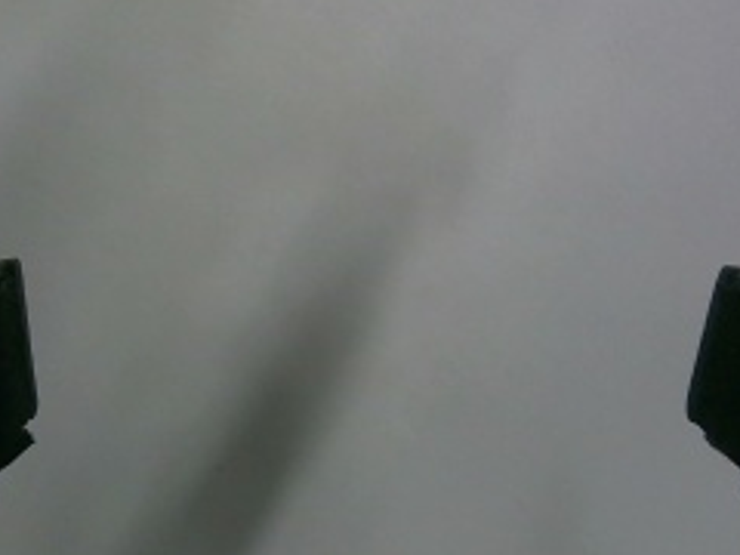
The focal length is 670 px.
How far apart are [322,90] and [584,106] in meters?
0.072

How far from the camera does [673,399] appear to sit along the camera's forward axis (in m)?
0.195

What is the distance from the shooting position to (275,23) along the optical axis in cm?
16.9

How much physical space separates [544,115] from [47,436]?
0.153 m

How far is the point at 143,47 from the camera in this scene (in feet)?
0.529

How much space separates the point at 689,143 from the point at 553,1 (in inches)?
2.16

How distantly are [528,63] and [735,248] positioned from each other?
7.9cm

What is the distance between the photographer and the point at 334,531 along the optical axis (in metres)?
0.174

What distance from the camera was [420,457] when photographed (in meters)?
0.179

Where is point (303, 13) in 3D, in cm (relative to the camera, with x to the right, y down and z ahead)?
(-1.7, -6.8, 17.0)

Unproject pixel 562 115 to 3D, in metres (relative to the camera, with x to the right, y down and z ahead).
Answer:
(0.052, -0.044, 0.187)

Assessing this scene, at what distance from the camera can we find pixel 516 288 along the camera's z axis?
184mm

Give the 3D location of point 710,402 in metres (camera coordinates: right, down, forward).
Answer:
(0.044, 0.016, 0.091)

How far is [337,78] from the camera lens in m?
0.173

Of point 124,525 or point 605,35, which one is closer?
point 124,525

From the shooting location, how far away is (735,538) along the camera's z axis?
0.654ft

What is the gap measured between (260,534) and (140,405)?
45mm

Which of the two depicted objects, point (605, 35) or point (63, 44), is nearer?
point (63, 44)

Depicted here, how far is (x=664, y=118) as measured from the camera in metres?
0.193

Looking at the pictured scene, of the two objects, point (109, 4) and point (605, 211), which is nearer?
point (109, 4)

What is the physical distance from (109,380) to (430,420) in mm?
83
